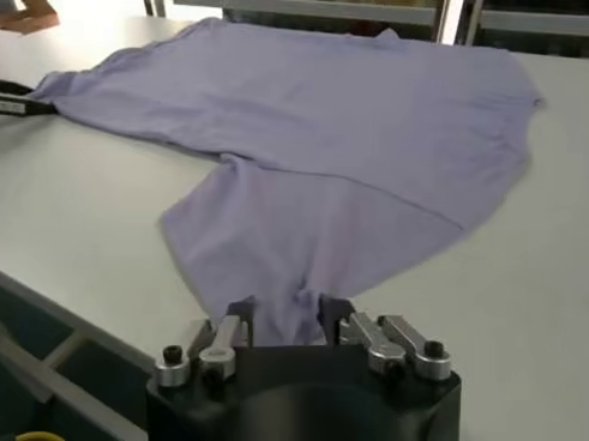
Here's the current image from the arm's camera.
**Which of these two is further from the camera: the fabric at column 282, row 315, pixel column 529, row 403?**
fabric at column 282, row 315

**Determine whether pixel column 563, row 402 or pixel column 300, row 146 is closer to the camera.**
pixel column 563, row 402

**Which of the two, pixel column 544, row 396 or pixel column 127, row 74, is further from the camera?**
pixel column 127, row 74

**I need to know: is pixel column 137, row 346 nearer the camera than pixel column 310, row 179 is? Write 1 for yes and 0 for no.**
1

